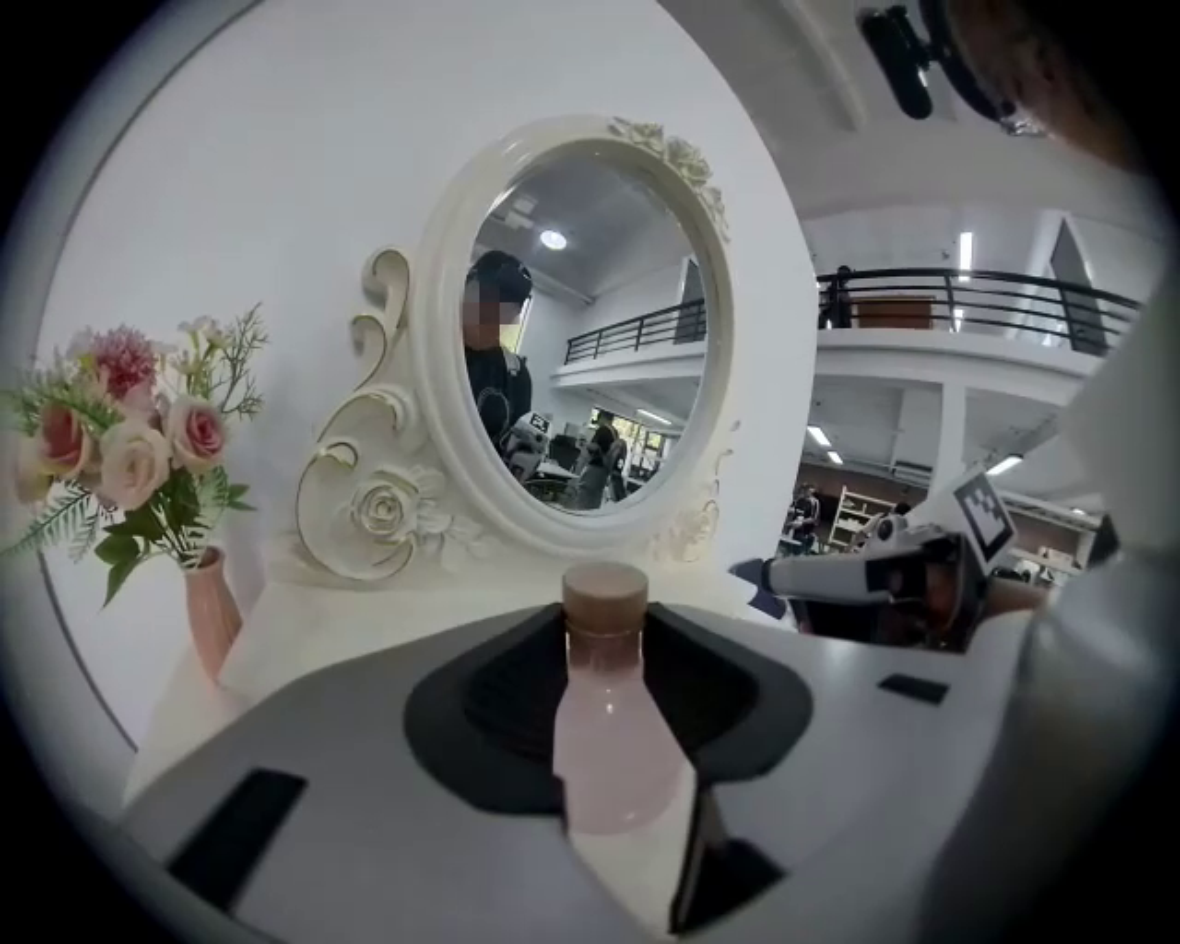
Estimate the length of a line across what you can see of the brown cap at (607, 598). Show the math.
True size ≈ 3.0 cm
Edges: (563, 598), (648, 598)
Size in the image = 648 - 563 = 85 px
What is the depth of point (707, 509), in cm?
53.5
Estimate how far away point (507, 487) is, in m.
0.286
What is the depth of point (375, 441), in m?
0.213
